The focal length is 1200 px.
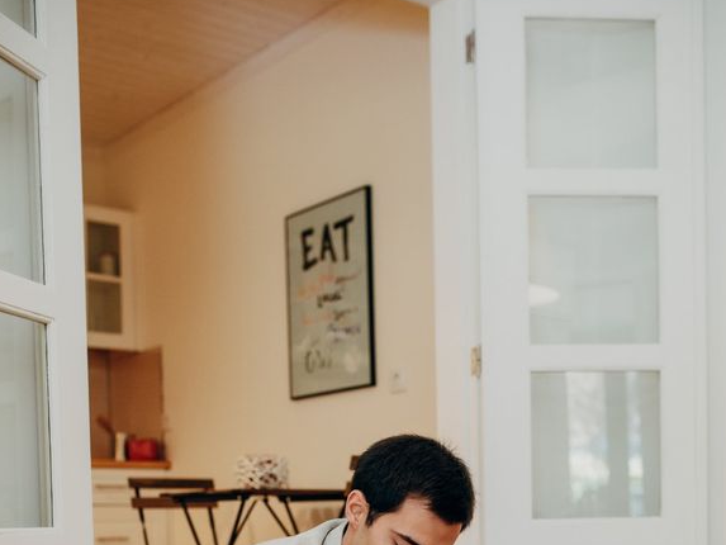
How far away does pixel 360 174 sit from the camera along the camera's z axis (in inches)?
191

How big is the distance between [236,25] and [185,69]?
2.01 feet

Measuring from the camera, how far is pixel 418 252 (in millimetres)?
4498

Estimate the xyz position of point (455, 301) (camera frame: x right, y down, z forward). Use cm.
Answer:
(27, 8, 348)

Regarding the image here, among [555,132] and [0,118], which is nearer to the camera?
[0,118]

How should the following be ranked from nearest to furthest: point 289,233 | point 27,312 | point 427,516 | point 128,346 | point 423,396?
point 427,516 < point 27,312 < point 423,396 < point 289,233 < point 128,346

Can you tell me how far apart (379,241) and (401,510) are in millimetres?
2752

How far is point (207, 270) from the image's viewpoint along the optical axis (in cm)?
588

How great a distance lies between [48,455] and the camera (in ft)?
7.89

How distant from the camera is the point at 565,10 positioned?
3469 millimetres

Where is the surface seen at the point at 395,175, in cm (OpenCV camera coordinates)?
(13, -37, 465)

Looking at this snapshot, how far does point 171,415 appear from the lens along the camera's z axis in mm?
6134

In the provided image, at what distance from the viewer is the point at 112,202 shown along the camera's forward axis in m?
6.89

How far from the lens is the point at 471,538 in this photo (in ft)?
11.0

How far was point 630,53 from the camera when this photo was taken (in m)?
3.51

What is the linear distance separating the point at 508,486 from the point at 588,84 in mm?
1188

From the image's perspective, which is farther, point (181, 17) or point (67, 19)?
point (181, 17)

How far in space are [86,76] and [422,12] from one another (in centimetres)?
200

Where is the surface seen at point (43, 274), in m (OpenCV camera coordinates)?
(-0.66, 0.00, 2.46)

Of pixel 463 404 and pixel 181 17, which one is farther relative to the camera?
pixel 181 17

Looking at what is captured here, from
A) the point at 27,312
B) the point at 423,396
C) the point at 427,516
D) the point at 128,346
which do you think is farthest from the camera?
the point at 128,346

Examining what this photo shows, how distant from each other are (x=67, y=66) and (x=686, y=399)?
1884 mm

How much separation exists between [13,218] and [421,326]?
7.39 ft
